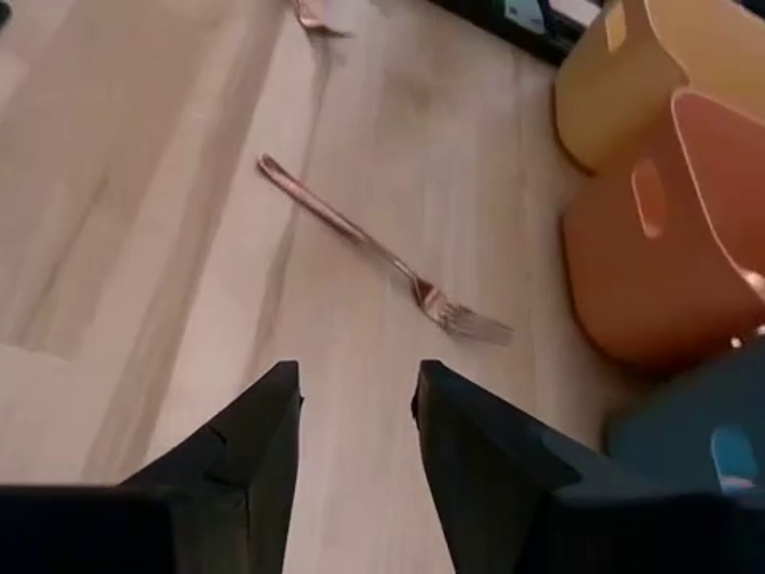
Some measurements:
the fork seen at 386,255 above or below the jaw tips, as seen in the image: Above.
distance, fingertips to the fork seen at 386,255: 25 centimeters.
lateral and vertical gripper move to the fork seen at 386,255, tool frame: 4 centimeters right and 5 centimeters down.
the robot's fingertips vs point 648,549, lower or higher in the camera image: Higher.
